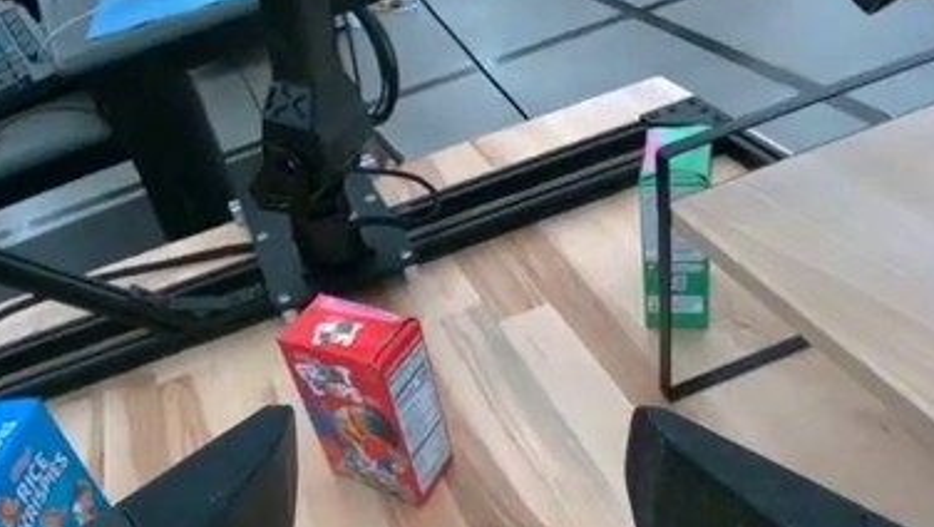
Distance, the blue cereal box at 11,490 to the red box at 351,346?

Approximately 204 millimetres.

